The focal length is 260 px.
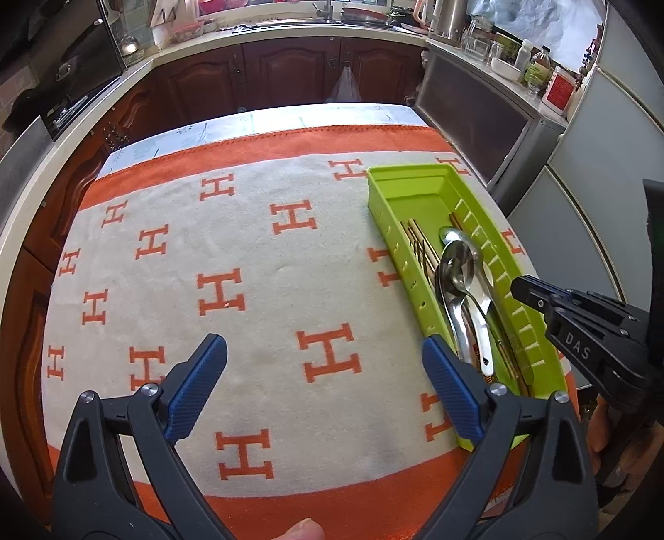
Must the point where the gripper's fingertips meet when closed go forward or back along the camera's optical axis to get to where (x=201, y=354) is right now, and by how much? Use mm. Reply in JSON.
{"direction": "back", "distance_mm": 38}

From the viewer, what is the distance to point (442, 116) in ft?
2.581

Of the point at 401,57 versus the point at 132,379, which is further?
the point at 401,57

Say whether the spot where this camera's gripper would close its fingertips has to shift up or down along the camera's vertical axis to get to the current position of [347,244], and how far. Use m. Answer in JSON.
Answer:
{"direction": "up", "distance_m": 0.052}

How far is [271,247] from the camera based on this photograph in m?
0.256

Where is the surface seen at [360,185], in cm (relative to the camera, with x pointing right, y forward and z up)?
(4.4, 30.8, 9.5)

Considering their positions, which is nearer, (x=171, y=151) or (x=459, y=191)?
(x=459, y=191)

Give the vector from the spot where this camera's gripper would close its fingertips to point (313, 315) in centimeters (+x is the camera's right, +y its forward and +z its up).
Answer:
(-1.0, 9.1, -1.3)

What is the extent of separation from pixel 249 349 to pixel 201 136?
373 millimetres

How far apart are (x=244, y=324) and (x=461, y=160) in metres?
0.403

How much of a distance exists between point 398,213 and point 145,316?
299 mm

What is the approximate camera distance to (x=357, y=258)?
0.253m

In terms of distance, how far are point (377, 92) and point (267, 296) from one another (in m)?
1.060

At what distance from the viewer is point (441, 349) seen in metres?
0.096

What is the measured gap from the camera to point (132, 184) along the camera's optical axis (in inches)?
12.12

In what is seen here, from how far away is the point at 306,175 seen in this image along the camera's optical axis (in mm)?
314

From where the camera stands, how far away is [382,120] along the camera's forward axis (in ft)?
1.357

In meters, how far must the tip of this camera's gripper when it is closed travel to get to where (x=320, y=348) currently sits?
0.085

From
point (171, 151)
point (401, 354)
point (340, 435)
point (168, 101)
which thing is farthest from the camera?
point (168, 101)

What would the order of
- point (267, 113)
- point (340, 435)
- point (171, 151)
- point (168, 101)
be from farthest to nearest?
1. point (168, 101)
2. point (267, 113)
3. point (171, 151)
4. point (340, 435)

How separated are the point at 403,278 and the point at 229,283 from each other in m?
0.167

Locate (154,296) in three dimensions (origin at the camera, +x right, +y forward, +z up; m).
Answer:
(-0.177, 0.220, -0.037)

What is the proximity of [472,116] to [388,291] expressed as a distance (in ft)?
2.527

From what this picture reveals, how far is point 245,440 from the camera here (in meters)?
0.161

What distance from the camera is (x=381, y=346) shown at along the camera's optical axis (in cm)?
20.9

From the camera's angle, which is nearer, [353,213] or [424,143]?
[353,213]

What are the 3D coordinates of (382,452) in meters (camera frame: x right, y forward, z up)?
(0.046, 0.160, -0.154)
